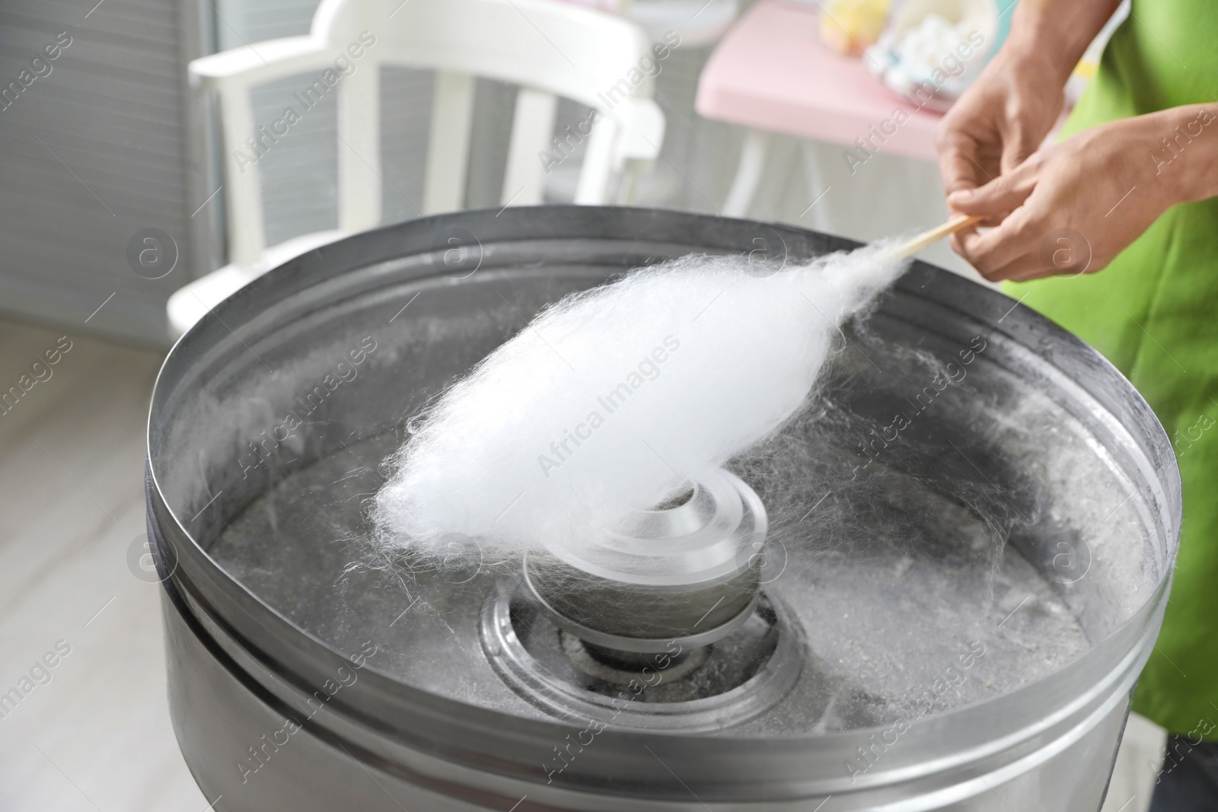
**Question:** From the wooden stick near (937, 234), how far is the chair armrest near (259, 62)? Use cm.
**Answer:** About 78.6 centimetres apart.

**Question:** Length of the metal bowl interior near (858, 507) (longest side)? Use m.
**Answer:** About 0.572 metres, I think.

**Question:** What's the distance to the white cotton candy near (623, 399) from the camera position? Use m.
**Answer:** It's about 0.843 metres away.

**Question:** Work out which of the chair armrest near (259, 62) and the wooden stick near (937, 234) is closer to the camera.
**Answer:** The wooden stick is in front.

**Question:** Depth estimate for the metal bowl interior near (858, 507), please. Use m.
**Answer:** I'd say 0.958 metres.

